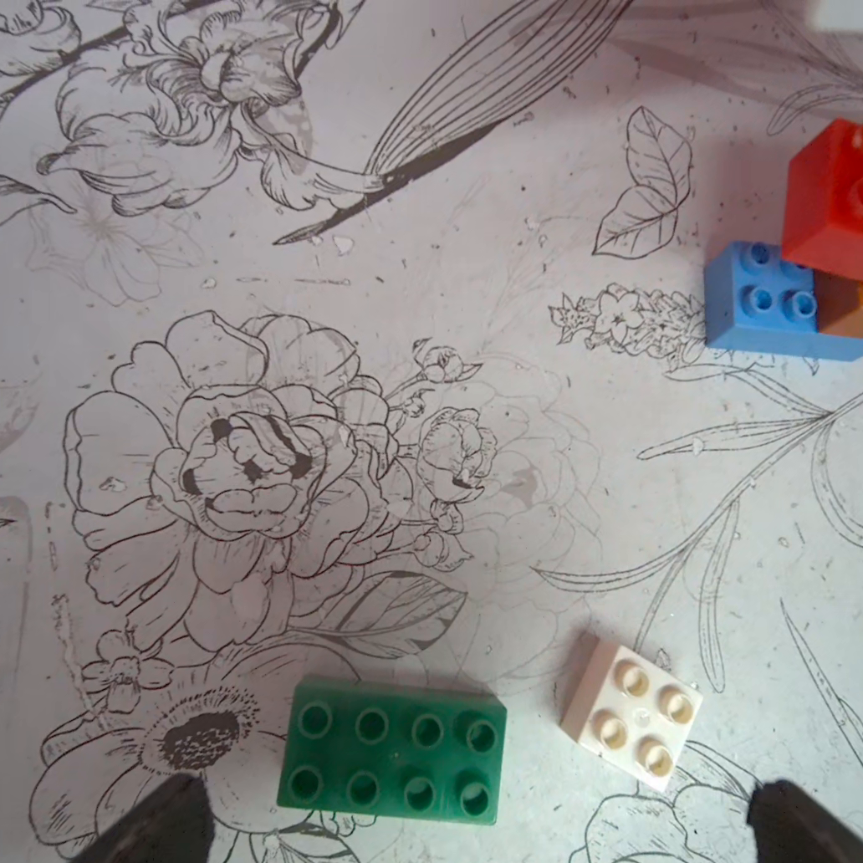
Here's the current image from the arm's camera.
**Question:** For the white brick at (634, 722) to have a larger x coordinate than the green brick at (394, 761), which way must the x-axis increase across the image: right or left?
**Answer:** right

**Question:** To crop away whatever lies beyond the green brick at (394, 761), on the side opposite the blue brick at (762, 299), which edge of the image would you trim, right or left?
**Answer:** left

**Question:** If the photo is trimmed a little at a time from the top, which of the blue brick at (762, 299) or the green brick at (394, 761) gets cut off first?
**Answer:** the blue brick

